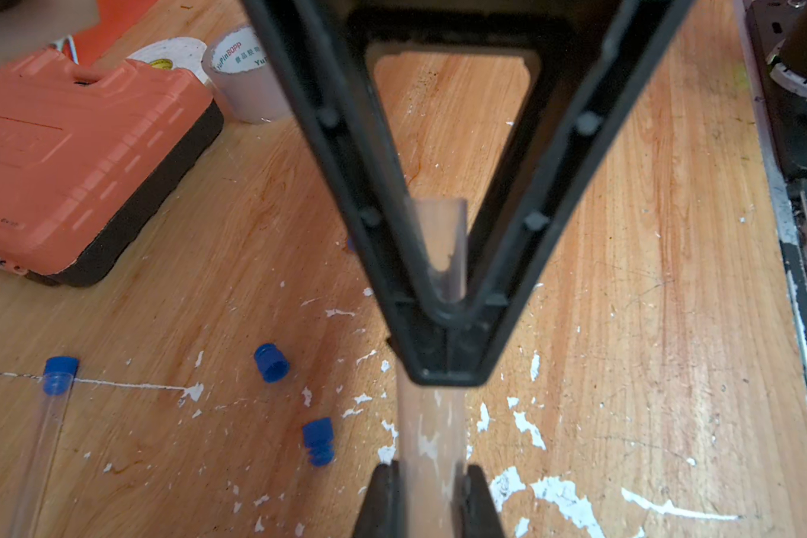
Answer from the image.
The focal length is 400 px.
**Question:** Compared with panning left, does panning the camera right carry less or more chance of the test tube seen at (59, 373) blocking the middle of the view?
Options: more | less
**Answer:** less

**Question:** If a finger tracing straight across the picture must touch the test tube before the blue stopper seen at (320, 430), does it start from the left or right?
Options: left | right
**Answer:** left

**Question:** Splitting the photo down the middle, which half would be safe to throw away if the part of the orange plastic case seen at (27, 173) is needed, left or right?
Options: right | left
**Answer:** right

